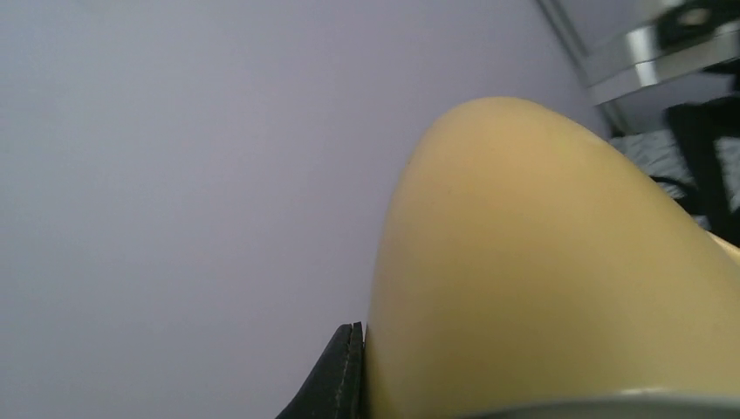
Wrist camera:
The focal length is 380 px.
the point at column 229, row 35 depth ... 466 millimeters
straight-line distance the point at column 626, row 295 to the point at column 558, row 286 ... 11 millimeters
closest to lens, the point at column 626, row 295 or the point at column 198, row 223 ... The point at column 626, row 295
the point at column 630, row 58 depth (from camera) ... 150 millimeters
direct distance the point at column 101, row 73–the point at column 630, row 58 ... 489 millimeters
